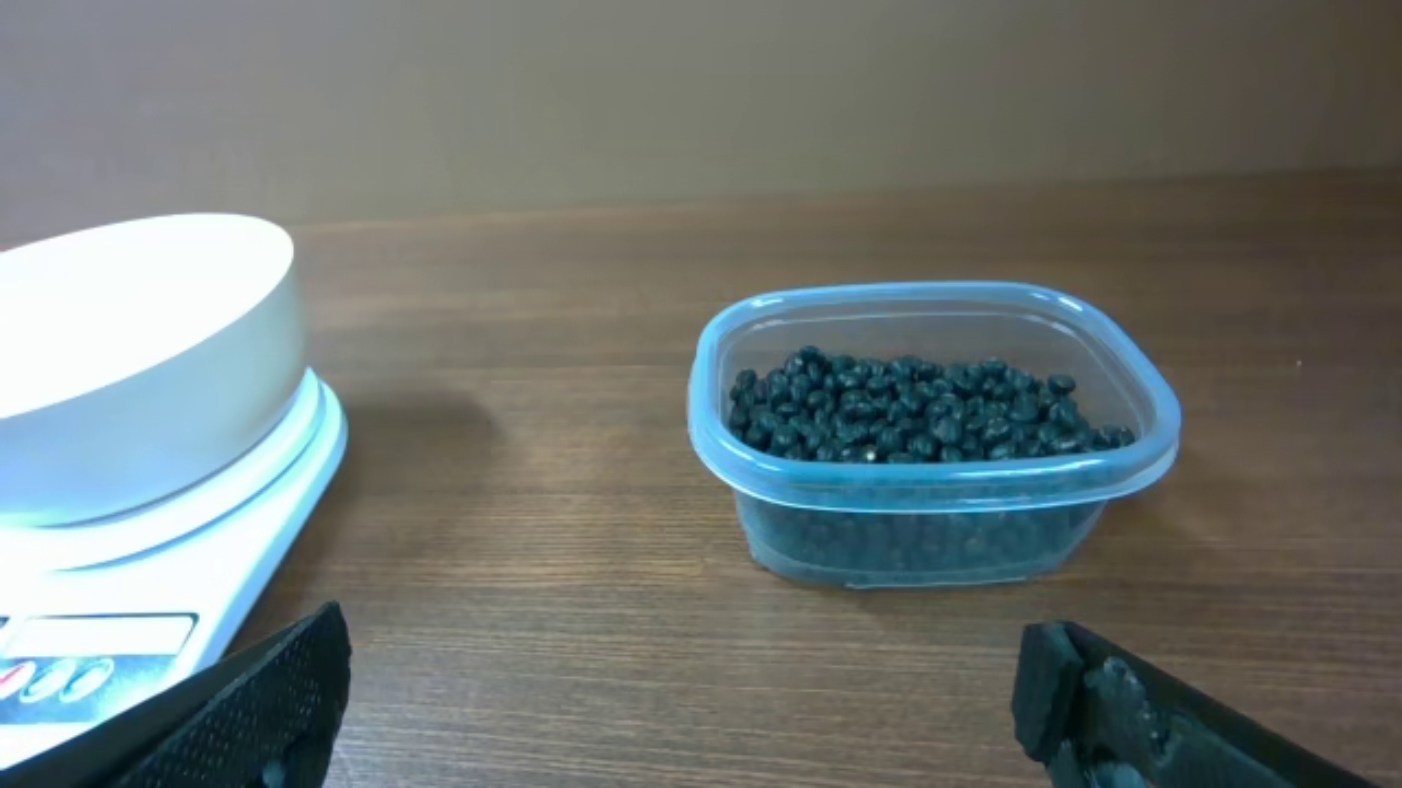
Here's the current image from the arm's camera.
Turning the image 90 degrees clockwise, in which half would the bowl at pixel (960,524) land, bottom or top?
Bottom.

Does the right side of the frame lie nearer to the bowl at pixel (960,524) than the left side does?
Yes.

